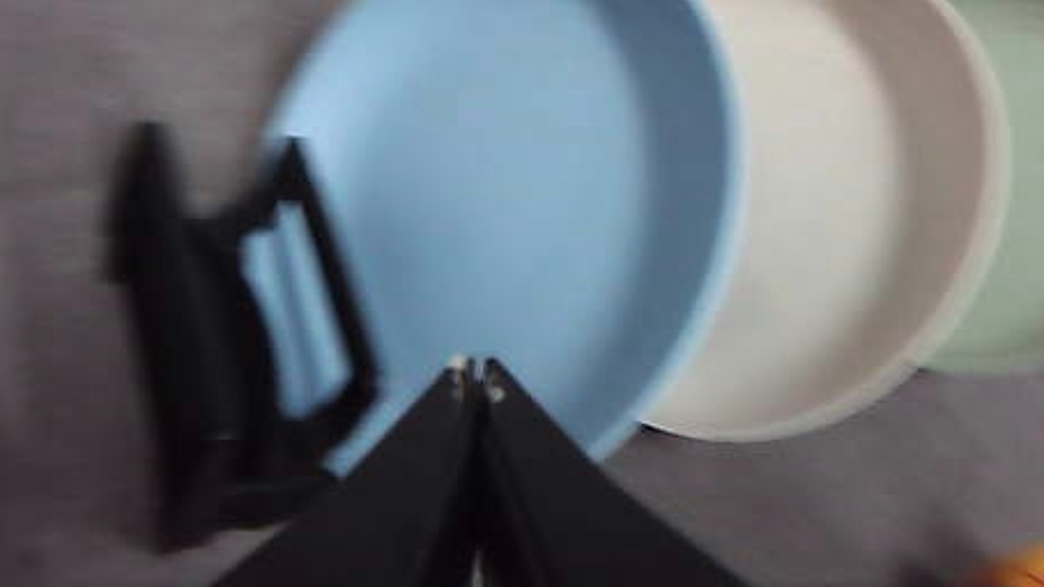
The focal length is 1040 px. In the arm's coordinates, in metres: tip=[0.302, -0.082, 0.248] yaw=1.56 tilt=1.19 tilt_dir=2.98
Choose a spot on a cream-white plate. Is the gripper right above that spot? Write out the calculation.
Cream-white plate: at (854, 183)
Where the gripper would land: below the picture
Error right in the picture ≈ 0.192 m
Error up in the picture ≈ 0.211 m
Picture right, in the arm's axes = (cos(yaw), sin(yaw)) = (cos(1.56), sin(1.56)) = (0.011, 1.000)
Picture up, in the arm's axes = (-sin(yaw), cos(yaw)) = (-1.000, 0.011)
Move = error right × picture right + error up × picture up = 0.192 × (0.011, 1.000) + 0.211 × (-1.000, 0.011) = (-0.209, 0.194) m
Goal = tip + move = (0.302, -0.082) + (-0.209, 0.194) = (0.093, 0.112) m
Length of the move = √((-0.209)² + 0.194²) = 0.285 m
Lined up (within 0.02 m)? 0.285 ≥ 0.02, so no
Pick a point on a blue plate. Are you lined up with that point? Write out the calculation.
Blue plate: at (516, 171)
Where the gripper would land: below the picture
Error right in the picture ≈ 0.062 m
Error up in the picture ≈ 0.192 m
Picture right, in the arm's axes = (cos(yaw), sin(yaw)) = (cos(1.56), sin(1.56)) = (0.011, 1.000)
Picture up, in the arm's axes = (-sin(yaw), cos(yaw)) = (-1.000, 0.011)
Move = error right × picture right + error up × picture up = 0.062 × (0.011, 1.000) + 0.192 × (-1.000, 0.011) = (-0.191, 0.064) m
Goal = tip + move = (0.302, -0.082) + (-0.191, 0.064) = (0.111, -0.018) m
Length of the move = √((-0.191)² + 0.064²) = 0.201 m
Lined up (within 0.02 m)? 0.201 ≥ 0.02, so no
